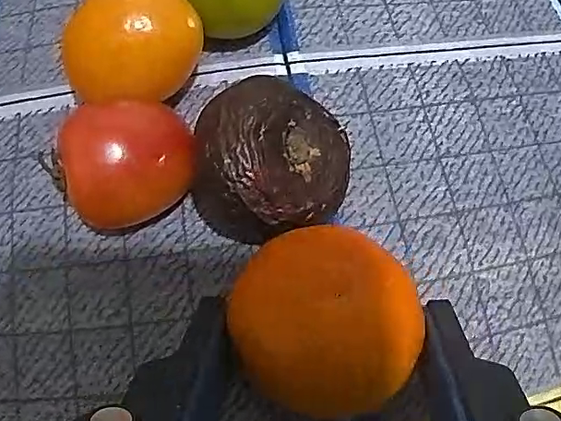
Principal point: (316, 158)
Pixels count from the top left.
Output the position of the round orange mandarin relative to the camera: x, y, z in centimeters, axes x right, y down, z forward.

(0.1, 2.8, 9.9)

